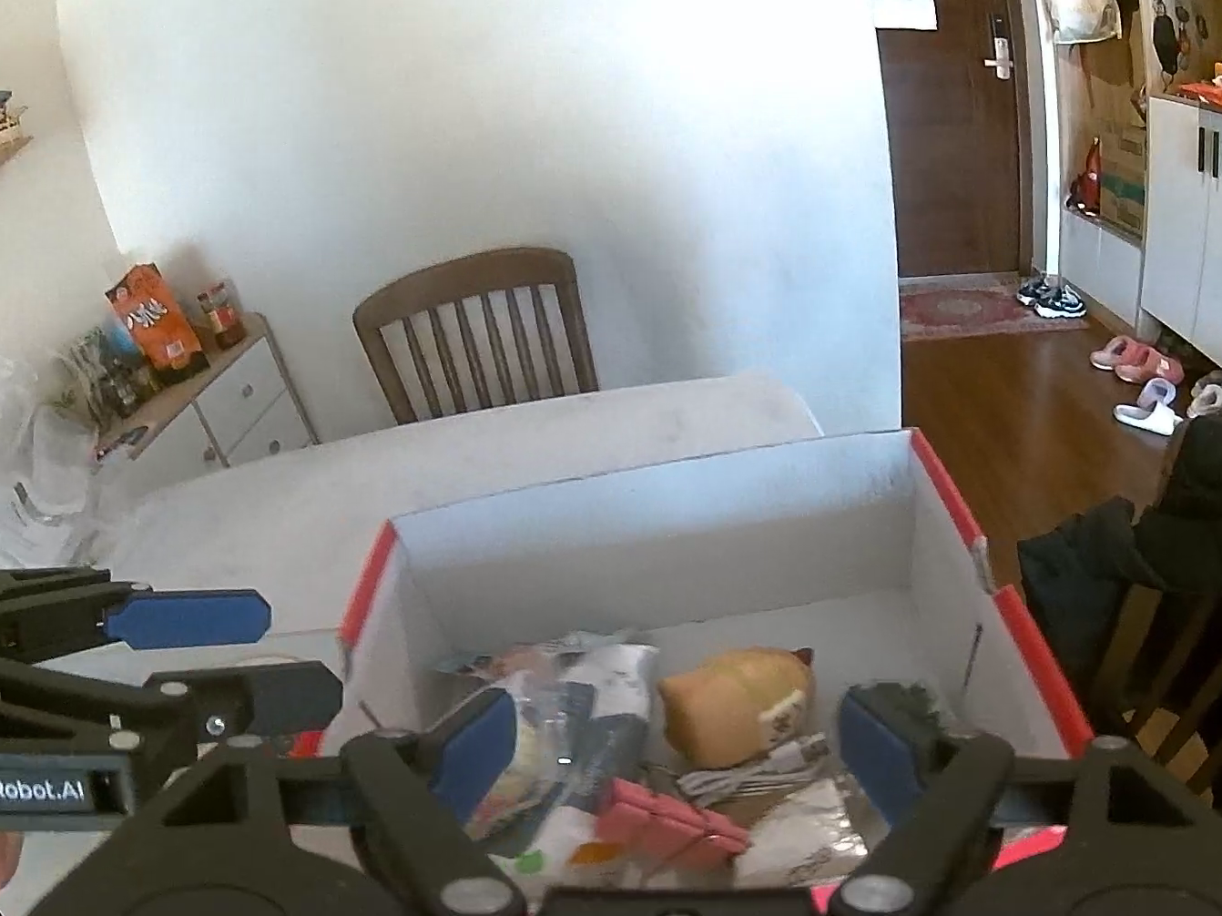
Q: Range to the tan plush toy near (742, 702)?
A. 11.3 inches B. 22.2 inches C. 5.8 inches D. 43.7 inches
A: A
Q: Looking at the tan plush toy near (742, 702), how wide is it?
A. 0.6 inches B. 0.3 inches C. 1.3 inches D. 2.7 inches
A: D
